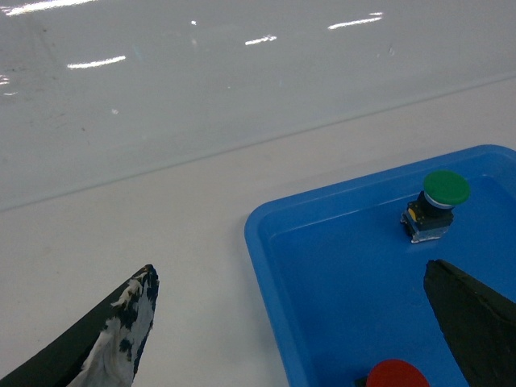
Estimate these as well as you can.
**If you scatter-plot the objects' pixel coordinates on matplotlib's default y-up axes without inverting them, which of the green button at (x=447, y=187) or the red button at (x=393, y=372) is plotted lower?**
the green button

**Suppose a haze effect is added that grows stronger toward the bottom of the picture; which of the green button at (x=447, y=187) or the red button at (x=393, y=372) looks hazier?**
the red button

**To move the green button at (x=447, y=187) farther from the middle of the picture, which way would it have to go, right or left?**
right

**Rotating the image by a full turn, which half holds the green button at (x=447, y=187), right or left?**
right

